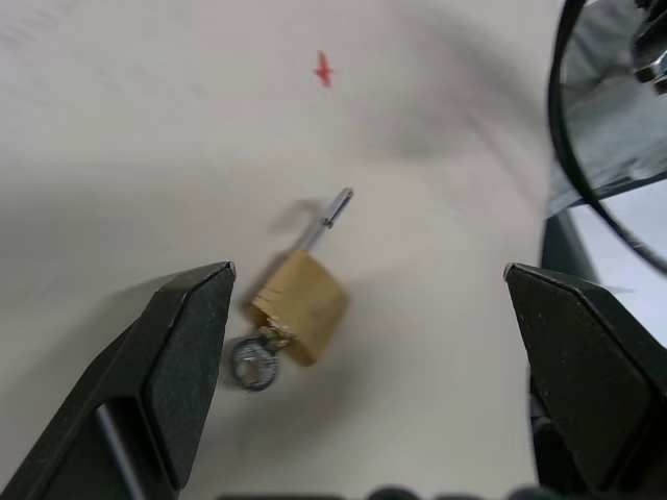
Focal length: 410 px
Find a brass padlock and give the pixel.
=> (299, 305)
